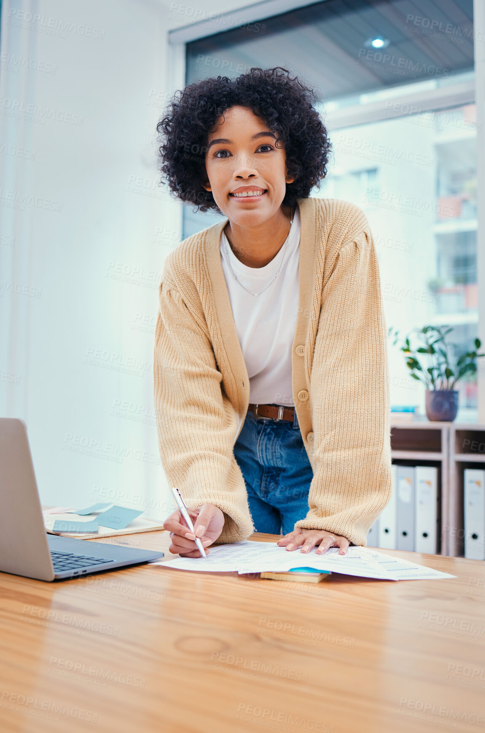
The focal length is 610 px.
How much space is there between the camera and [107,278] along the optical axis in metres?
3.19

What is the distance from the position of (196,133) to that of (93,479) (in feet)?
6.91

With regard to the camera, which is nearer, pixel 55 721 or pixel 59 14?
pixel 55 721

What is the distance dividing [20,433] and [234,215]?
2.45 ft

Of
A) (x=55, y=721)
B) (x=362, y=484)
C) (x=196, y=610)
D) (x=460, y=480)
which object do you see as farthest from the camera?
(x=460, y=480)

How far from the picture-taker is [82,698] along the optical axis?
452 millimetres

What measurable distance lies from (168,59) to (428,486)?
2956 millimetres

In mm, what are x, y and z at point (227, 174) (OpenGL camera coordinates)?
(-32, 405, -1281)

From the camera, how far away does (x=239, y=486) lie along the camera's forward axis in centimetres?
117

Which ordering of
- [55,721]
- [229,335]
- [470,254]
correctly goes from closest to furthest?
[55,721] < [229,335] < [470,254]

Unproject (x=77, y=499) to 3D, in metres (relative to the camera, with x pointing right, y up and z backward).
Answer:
(-0.79, -0.64, -2.93)

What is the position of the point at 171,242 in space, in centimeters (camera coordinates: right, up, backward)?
(-43, 75, -369)

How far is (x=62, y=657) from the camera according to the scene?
530mm

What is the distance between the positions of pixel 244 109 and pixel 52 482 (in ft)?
6.73

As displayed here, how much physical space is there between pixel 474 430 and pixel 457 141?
5.02 ft

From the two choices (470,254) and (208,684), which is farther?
(470,254)

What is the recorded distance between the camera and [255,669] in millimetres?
506

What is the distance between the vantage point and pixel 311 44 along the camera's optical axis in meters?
3.40

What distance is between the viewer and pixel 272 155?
1.30 metres

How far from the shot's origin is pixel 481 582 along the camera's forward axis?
0.80 meters

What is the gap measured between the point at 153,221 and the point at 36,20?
115cm

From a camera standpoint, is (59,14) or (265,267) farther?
(59,14)

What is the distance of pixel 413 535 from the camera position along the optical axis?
2.47 m
